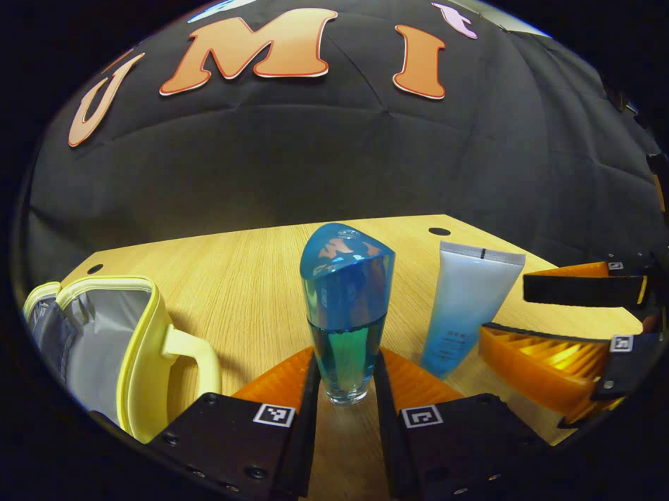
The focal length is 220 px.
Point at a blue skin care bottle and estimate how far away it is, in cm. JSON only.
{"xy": [479, 271], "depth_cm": 10.8}
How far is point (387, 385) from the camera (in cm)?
9.2
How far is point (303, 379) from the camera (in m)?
0.098
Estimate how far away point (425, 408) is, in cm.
6.4
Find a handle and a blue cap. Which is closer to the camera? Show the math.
Handle: at (182, 343), depth ≈ 13.6 cm
Blue cap: at (347, 259), depth ≈ 7.8 cm
Comparison: 7.8 < 13.6
Answer: blue cap
